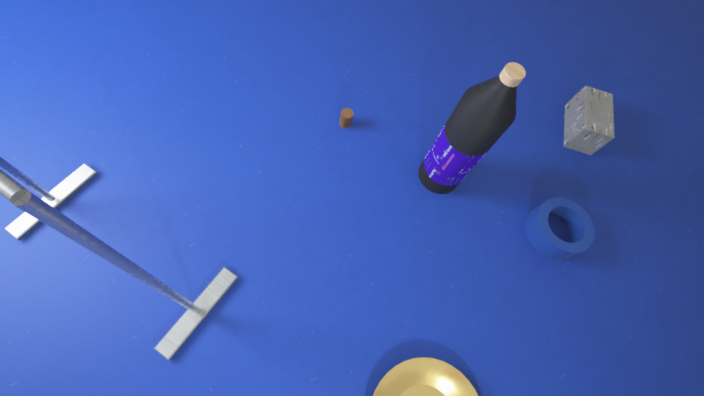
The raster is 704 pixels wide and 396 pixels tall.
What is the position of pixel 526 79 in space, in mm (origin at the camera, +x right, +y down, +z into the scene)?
(436, -295, 959)

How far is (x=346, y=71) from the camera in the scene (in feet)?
2.920

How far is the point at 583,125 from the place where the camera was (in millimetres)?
832

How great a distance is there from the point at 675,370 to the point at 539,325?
10.35 inches

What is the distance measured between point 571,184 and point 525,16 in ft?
1.682

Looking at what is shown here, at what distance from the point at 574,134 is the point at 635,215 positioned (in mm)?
216

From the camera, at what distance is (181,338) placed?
0.606m

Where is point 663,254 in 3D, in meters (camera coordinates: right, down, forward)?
(0.652, 0.118, 0.805)

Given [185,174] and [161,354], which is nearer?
[161,354]

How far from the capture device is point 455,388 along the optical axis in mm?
630

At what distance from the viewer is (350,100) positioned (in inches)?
33.79

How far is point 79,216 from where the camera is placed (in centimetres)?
67.3

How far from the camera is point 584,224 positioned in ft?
2.468

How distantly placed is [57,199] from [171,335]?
0.318 metres

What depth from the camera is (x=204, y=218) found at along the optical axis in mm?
703

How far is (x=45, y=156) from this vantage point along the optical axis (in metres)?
0.709

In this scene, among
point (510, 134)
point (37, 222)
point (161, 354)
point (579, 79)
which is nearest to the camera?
point (161, 354)

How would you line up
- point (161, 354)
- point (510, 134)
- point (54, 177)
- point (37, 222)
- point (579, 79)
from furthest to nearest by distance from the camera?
point (579, 79) > point (510, 134) > point (54, 177) > point (37, 222) > point (161, 354)

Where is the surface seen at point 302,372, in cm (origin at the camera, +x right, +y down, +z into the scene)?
(-7.9, 28.2, 62.0)

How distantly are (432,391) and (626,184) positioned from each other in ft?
2.113

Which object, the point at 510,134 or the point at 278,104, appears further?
the point at 510,134

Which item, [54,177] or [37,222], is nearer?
[37,222]

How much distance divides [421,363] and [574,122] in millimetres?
635
